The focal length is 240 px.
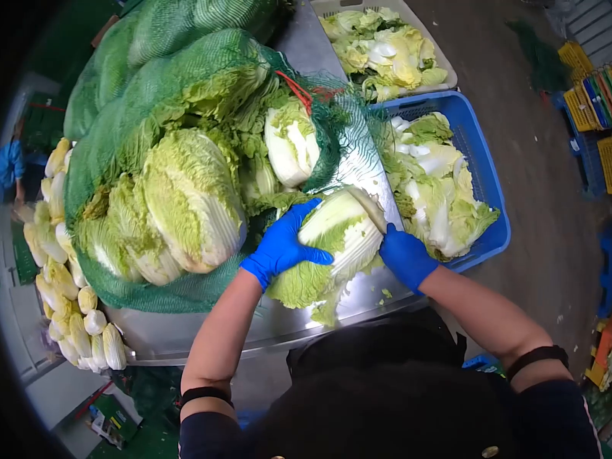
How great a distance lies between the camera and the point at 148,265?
34.2 centimetres

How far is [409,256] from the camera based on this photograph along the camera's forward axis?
0.362 metres

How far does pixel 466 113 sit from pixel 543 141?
5.492 feet

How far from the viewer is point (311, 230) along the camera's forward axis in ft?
1.202

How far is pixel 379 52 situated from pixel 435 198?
570 mm

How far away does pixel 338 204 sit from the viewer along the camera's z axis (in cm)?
36.7

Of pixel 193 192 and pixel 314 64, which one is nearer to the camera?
pixel 193 192

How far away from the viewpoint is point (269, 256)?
33.9cm

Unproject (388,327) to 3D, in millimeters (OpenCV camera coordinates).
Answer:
(138, 172, 369)

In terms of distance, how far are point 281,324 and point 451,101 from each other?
94.0 centimetres

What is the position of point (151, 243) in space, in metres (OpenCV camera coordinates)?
(-0.261, 0.021, 0.333)

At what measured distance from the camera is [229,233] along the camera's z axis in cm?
33.7

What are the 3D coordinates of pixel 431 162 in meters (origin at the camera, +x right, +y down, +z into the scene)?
(0.445, -0.248, 0.743)

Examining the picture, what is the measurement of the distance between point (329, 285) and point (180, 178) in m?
0.282

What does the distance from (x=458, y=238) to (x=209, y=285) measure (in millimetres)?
767

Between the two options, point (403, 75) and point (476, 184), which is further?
point (476, 184)

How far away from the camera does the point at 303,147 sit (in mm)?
382

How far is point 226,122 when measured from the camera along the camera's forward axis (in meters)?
0.364

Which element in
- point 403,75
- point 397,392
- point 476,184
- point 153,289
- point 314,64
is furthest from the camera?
point 476,184

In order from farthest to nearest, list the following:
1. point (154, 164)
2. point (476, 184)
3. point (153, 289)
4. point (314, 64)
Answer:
point (476, 184) > point (314, 64) > point (153, 289) > point (154, 164)

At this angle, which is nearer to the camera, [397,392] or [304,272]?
[397,392]

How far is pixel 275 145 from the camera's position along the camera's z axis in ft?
1.298

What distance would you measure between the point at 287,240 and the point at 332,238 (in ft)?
0.222
